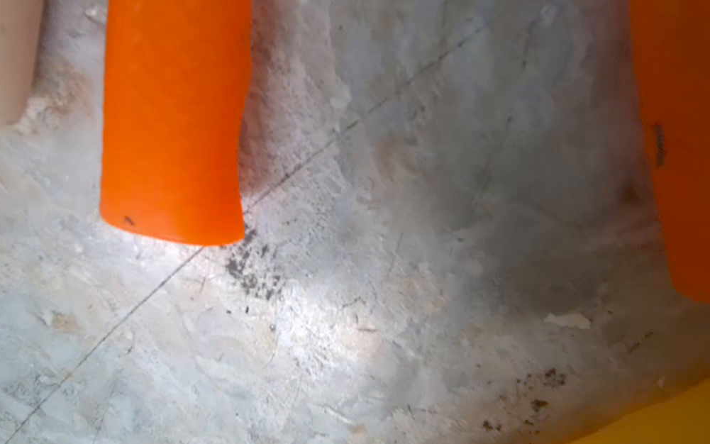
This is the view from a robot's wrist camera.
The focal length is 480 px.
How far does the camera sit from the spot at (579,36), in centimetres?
10.7 cm
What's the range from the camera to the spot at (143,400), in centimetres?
14.1 cm
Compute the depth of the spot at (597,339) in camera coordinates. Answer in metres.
0.132 m
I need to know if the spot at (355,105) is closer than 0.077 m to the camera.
no
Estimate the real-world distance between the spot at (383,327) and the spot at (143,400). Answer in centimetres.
7.9 cm
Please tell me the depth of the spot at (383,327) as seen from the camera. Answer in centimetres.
13.1 cm
